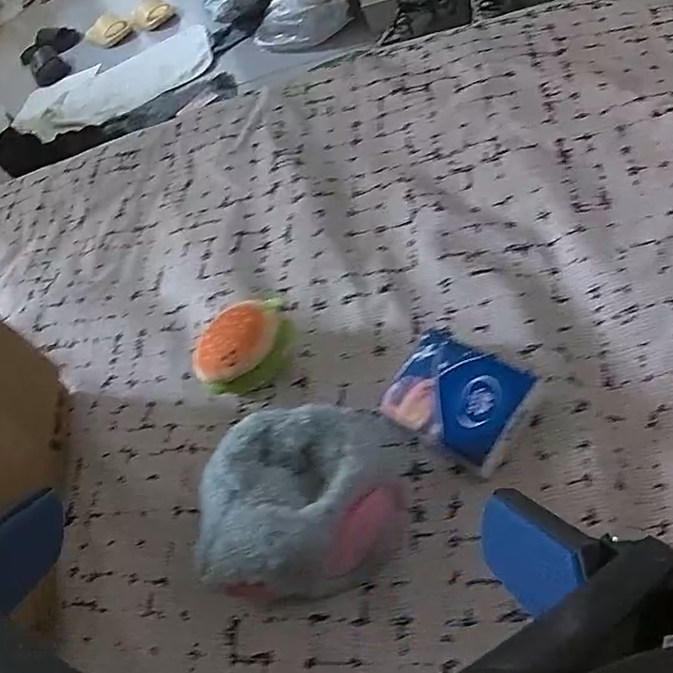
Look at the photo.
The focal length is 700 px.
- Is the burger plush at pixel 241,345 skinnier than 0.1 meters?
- yep
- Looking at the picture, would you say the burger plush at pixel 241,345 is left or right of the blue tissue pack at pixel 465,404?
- left
